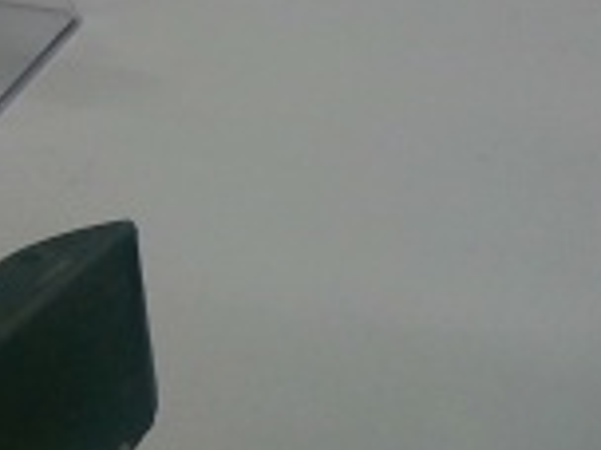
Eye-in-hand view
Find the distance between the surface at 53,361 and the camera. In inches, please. roughly 3.0 inches
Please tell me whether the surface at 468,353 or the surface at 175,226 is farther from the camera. the surface at 175,226
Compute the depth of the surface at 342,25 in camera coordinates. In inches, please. roughly 10.8 inches
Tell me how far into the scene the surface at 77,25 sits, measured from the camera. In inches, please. roughly 11.9 inches
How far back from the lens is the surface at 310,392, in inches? roughly 7.6 inches
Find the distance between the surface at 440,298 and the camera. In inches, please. roughly 7.9 inches
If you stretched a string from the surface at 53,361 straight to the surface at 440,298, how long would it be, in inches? roughly 5.3 inches
